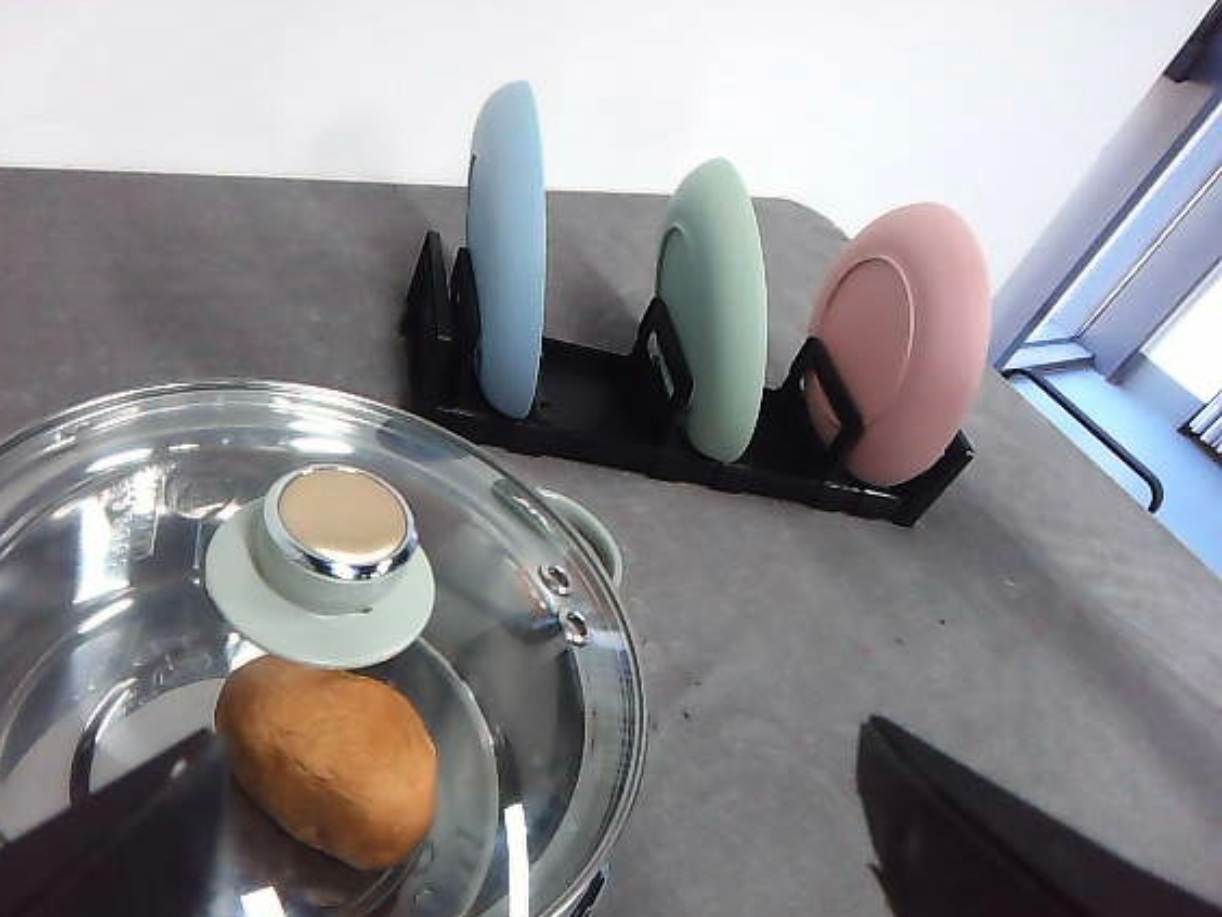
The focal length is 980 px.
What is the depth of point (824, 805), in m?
0.544
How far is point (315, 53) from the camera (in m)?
0.738
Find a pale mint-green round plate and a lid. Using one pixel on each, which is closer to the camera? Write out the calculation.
Pale mint-green round plate: pixel (709, 280), depth ≈ 60.6 cm
Lid: pixel (55, 644), depth ≈ 37.1 cm
Depths: 37.1 < 60.6
Answer: lid
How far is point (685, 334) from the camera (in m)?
0.665
